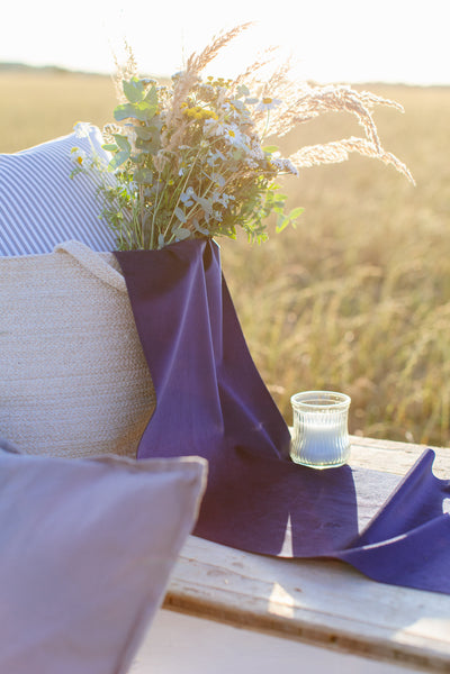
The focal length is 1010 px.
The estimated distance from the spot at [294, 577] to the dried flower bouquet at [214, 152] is 475 millimeters.
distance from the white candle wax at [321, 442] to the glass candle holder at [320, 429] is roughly 15 millimeters
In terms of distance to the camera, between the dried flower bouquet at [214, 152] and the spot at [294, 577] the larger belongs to the dried flower bouquet at [214, 152].
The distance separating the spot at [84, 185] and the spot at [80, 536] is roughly 536 millimeters.
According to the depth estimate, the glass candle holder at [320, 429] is 1170 millimeters from the camera.
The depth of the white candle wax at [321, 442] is 1173 millimeters.
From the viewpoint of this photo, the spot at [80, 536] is 816 millimeters away.
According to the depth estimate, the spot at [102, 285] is 1114 millimeters from the camera.
